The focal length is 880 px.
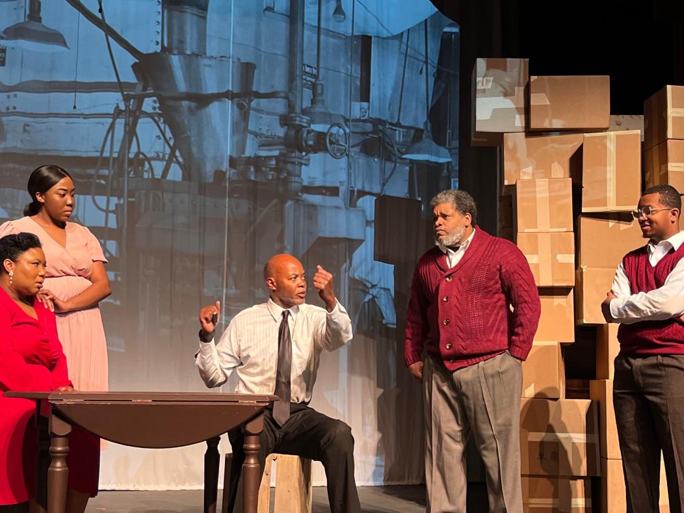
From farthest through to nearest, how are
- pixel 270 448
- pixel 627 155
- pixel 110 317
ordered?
pixel 110 317, pixel 627 155, pixel 270 448

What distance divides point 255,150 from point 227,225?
1.70 ft

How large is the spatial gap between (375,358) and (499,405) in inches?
87.1

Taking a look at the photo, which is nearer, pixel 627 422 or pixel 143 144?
pixel 627 422

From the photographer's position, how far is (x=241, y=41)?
5702 mm

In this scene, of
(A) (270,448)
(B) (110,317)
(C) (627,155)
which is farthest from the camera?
(B) (110,317)

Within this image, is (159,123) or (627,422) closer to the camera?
(627,422)

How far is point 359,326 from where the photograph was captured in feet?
18.9

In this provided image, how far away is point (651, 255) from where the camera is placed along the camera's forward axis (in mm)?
3484

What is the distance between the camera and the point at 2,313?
10.1 feet

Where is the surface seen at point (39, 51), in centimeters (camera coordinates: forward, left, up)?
(551, 189, 128)

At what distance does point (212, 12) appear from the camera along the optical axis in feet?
18.7

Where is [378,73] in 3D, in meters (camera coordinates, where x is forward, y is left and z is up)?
(5.90, -0.24, 1.22)

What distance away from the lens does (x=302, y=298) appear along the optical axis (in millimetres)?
3631

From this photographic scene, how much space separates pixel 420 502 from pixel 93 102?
10.4 feet

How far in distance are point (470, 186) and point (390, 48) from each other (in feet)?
3.52

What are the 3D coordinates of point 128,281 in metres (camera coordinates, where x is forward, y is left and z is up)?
(5.45, 1.33, -0.16)

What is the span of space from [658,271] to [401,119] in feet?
9.20

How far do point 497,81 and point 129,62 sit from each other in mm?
2396

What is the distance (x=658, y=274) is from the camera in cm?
342

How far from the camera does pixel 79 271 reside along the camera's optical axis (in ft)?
11.7

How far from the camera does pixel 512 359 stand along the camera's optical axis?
3.64 m

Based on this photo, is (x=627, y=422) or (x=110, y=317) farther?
(x=110, y=317)
